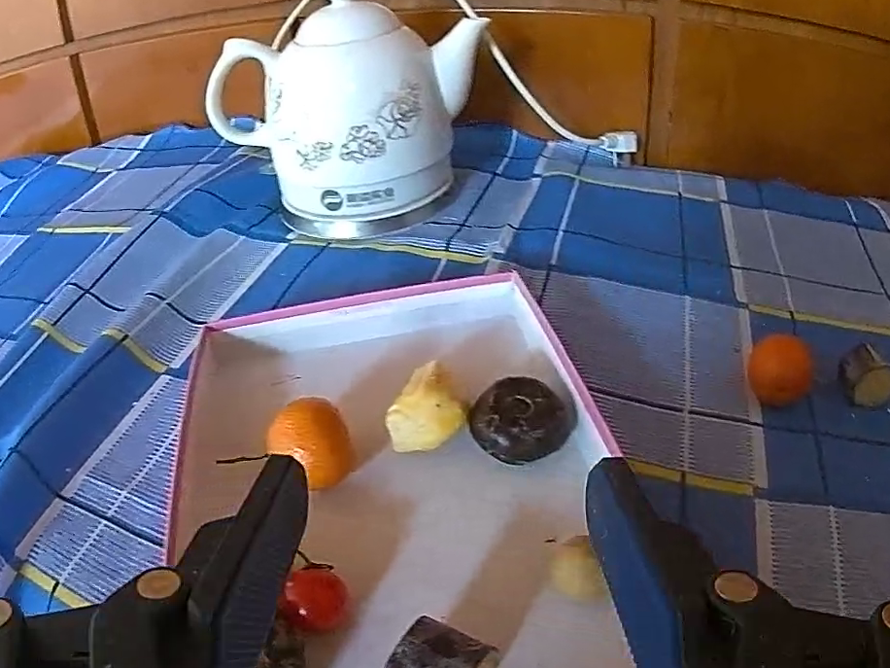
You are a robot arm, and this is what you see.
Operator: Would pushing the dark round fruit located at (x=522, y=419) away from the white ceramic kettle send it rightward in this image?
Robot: Yes
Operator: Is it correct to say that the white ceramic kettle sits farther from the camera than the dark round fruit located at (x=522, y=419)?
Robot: Yes
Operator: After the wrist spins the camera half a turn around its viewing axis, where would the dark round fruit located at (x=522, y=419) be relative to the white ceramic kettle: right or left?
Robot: Left
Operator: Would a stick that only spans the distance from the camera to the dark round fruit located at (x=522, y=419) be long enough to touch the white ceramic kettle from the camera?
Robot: No
